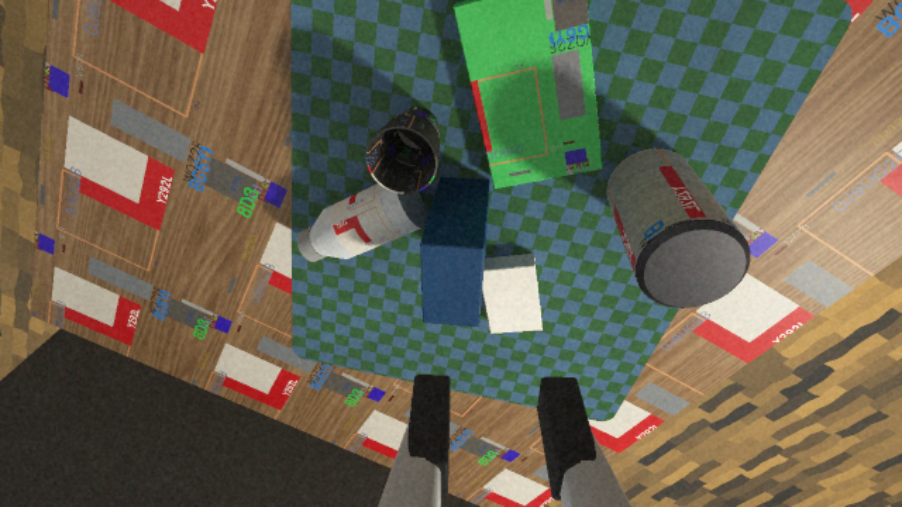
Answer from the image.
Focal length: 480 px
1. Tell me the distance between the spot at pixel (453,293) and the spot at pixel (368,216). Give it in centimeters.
around 10 cm
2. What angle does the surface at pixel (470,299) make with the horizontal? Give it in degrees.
around 0°
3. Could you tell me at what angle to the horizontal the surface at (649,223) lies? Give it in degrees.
around 90°
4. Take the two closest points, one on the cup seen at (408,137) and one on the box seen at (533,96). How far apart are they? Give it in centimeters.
around 3 cm
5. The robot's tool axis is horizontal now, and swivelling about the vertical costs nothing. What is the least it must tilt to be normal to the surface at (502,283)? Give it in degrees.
around 90°
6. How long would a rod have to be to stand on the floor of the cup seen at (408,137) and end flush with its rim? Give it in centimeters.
around 7 cm
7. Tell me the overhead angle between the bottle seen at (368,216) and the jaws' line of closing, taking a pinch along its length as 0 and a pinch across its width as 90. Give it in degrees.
around 28°
